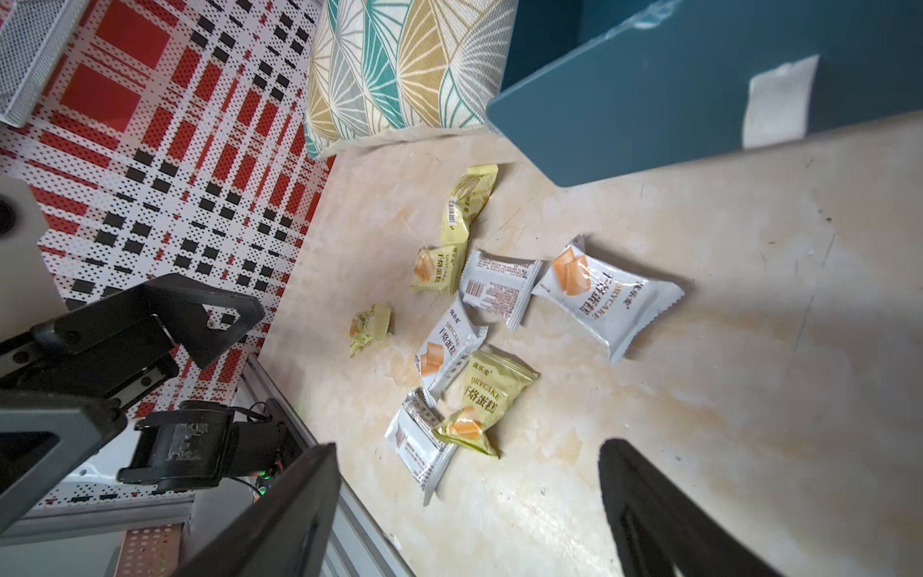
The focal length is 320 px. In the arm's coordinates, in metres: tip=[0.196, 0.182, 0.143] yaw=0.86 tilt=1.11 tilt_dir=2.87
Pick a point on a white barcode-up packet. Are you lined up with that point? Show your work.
White barcode-up packet: pixel (495, 285)
Spot straight below the gripper: (619, 469)
Gap right in the picture: about -0.068 m
Gap up in the picture: about 0.126 m
Picture right, in the arm's axes = (cos(yaw), sin(yaw)) = (cos(0.86), sin(0.86)) = (0.652, 0.758)
Picture up, in the arm's axes = (-sin(yaw), cos(yaw)) = (-0.758, 0.652)
Move = gap right * picture right + gap up * picture up = -0.068 * (0.652, 0.758) + 0.126 * (-0.758, 0.652) = (-0.140, 0.031) m
Target = tip + move = (0.196, 0.182) + (-0.140, 0.031) = (0.056, 0.213) m
Length of the move = sqrt((-0.140)^2 + 0.031^2) = 0.143 m
Lined up (within 0.02 m)? 0.143 >= 0.02, so no
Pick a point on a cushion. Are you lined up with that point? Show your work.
Cushion: pixel (408, 61)
Spot straight below the gripper: (619, 469)
Gap right in the picture: about -0.075 m
Gap up in the picture: about 0.288 m
Picture right, in the arm's axes = (cos(yaw), sin(yaw)) = (cos(0.86), sin(0.86)) = (0.652, 0.758)
Picture up, in the arm's axes = (-sin(yaw), cos(yaw)) = (-0.758, 0.652)
Move = gap right * picture right + gap up * picture up = -0.075 * (0.652, 0.758) + 0.288 * (-0.758, 0.652) = (-0.267, 0.131) m
Target = tip + move = (0.196, 0.182) + (-0.267, 0.131) = (-0.071, 0.313) m
Length of the move = sqrt((-0.267)^2 + 0.131^2) = 0.297 m
Lined up (within 0.02 m)? 0.297 >= 0.02, so no
